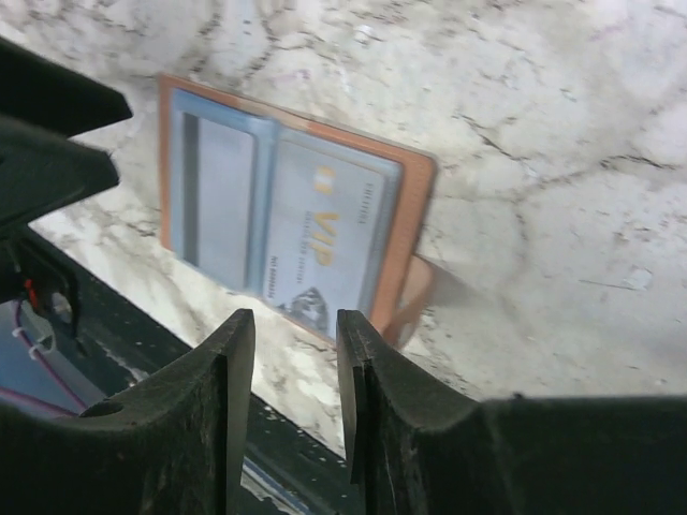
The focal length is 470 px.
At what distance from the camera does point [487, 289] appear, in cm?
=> 18.5
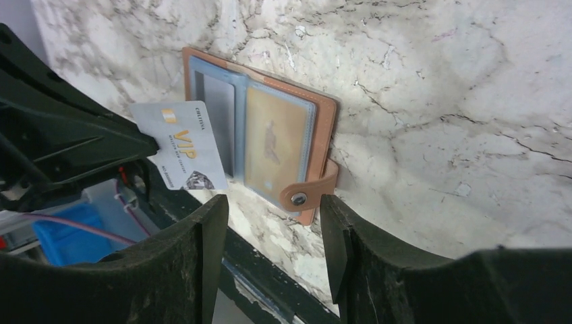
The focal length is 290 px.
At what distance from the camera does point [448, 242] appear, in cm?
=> 16.7
